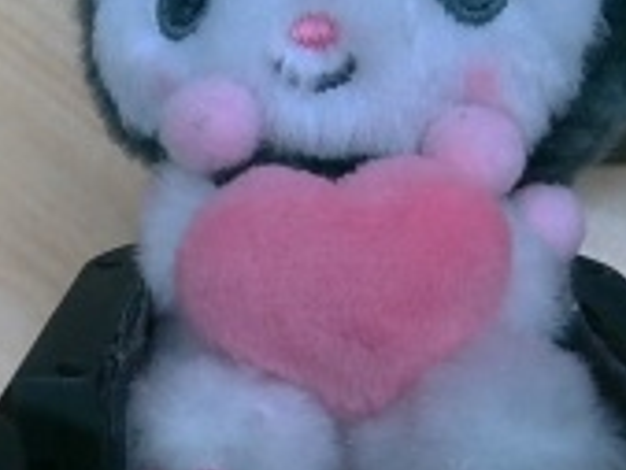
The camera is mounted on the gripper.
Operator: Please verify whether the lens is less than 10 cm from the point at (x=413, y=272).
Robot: yes
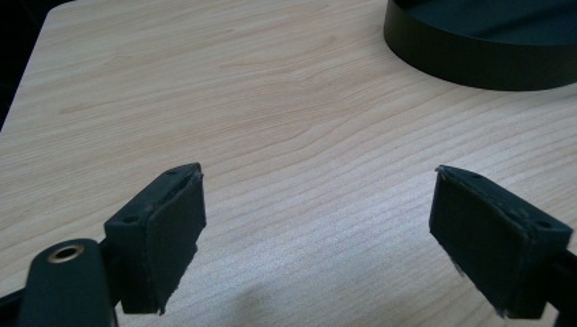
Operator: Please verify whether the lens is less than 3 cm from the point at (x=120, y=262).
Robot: no
